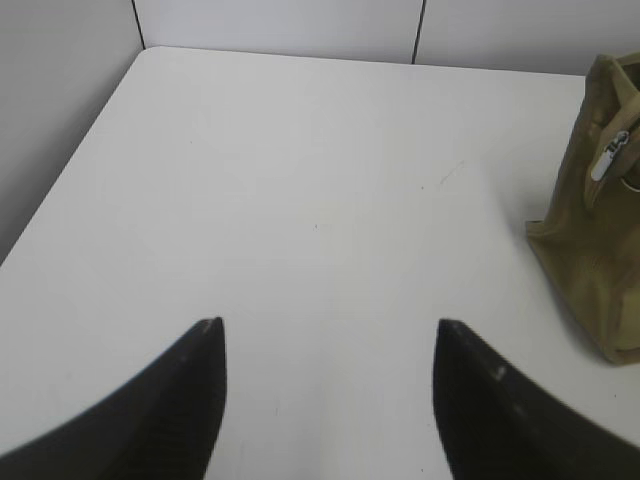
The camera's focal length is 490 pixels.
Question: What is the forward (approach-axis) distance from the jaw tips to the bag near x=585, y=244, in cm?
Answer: about 28.1 centimetres

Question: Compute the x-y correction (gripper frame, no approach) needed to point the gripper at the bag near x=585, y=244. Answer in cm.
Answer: 21.6 centimetres to the right, 8.8 centimetres down

